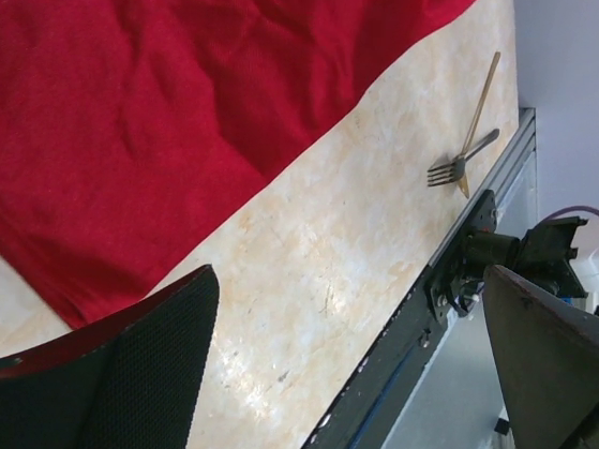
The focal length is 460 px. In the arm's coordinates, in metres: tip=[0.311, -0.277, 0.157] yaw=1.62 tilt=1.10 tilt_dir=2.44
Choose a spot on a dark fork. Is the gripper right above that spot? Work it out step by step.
Dark fork: pixel (445, 174)
Spot straight below the gripper: (130, 228)
Error right in the picture ≈ 0.353 m
Error up in the picture ≈ 0.010 m
Picture right, in the arm's axes = (cos(yaw), sin(yaw)) = (cos(1.62), sin(1.62)) = (-0.049, 0.999)
Picture up, in the arm's axes = (-sin(yaw), cos(yaw)) = (-0.999, -0.049)
Move = error right × picture right + error up × picture up = 0.353 × (-0.049, 0.999) + 0.010 × (-0.999, -0.049) = (-0.027, 0.352) m
Goal = tip + move = (0.311, -0.277) + (-0.027, 0.352) = (0.284, 0.075) m
Distance to move = √((-0.027)² + 0.352²) = 0.353 m
Lined up (within 0.02 m)? 0.353 ≥ 0.02, so no
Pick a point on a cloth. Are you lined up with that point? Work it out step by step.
Cloth: pixel (114, 88)
Spot straight below the gripper: (130, 228)
Error right in the picture ≈ -0.005 m
Error up in the picture ≈ 0.067 m
Picture right, in the arm's axes = (cos(yaw), sin(yaw)) = (cos(1.62), sin(1.62)) = (-0.049, 0.999)
Picture up, in the arm's axes = (-sin(yaw), cos(yaw)) = (-0.999, -0.049)
Move = error right × picture right + error up × picture up = -0.005 × (-0.049, 0.999) + 0.067 × (-0.999, -0.049) = (-0.067, -0.008) m
Goal = tip + move = (0.311, -0.277) + (-0.067, -0.008) = (0.244, -0.285) m
Distance to move = √((-0.067)² + (-0.008)²) = 0.067 m
Lined up (within 0.02 m)? 0.067 ≥ 0.02, so no
